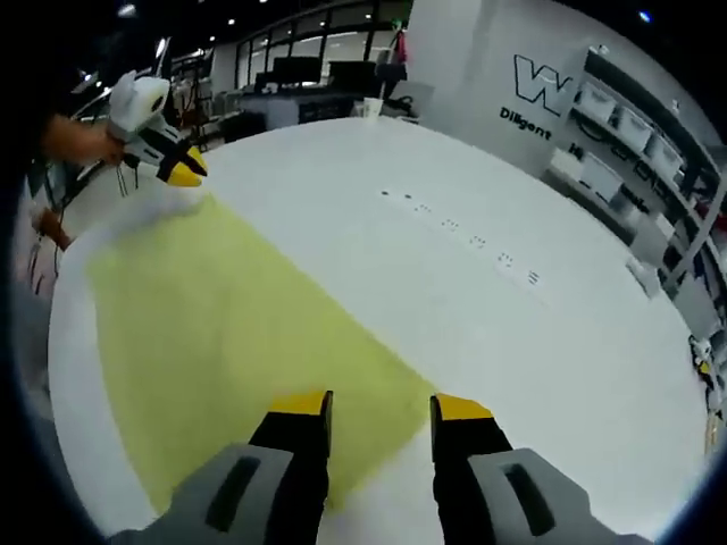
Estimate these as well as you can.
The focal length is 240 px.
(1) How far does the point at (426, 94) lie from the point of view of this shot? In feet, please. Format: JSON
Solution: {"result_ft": 5.0}
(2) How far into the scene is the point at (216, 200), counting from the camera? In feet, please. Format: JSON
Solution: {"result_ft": 0.9}
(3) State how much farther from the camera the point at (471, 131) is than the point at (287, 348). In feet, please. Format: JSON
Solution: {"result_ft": 5.7}
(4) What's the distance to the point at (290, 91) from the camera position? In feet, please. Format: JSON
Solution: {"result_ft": 5.5}
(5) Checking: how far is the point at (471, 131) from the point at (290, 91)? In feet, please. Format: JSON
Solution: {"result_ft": 6.0}
